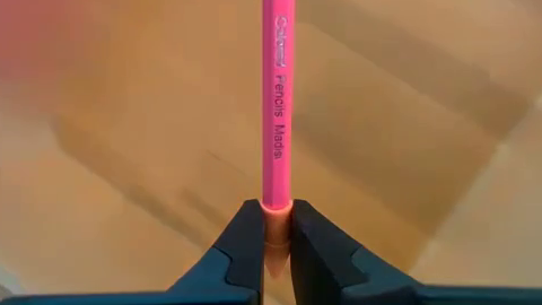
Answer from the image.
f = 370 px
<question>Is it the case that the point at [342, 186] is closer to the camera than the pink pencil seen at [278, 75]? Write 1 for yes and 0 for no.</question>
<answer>0</answer>
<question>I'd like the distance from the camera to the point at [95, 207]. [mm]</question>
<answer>163 mm.</answer>
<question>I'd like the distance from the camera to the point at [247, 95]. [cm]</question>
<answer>15.3 cm.</answer>
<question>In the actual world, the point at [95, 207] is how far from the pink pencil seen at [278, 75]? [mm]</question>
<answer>120 mm.</answer>
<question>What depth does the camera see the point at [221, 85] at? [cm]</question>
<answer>15.4 cm.</answer>
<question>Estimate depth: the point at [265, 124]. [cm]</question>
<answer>9.3 cm.</answer>
